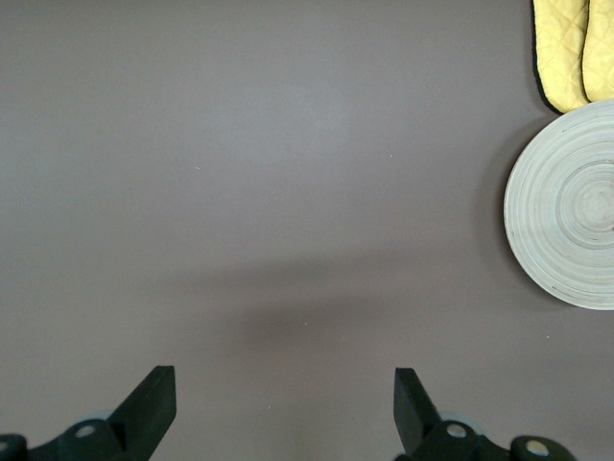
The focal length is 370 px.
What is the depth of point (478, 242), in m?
0.566
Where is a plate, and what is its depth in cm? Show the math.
Position in the image: (559, 192)
Edge pixels: (558, 118), (558, 298)
Span in the image = 298 − 118 = 180 px
Actual span ≈ 26.5 cm
Distance = focal length × actual span / span in the image = 370 × 26.5 / 180 = 54.5 cm
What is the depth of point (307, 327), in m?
0.572
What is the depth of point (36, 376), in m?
0.569
